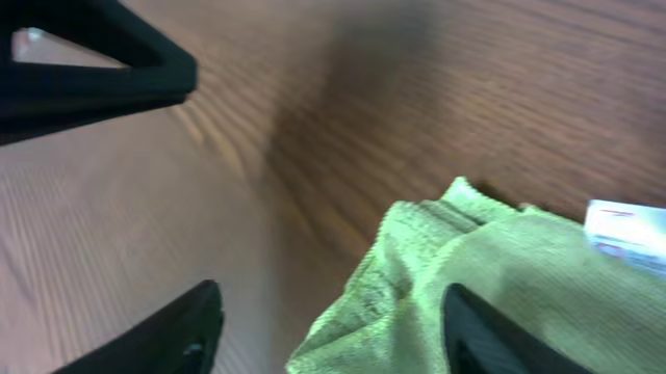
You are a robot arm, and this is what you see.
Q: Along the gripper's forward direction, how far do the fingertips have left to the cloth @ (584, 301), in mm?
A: 12 mm along the approach axis.
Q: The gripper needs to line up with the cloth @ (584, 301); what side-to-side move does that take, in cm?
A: 8.3 cm right.
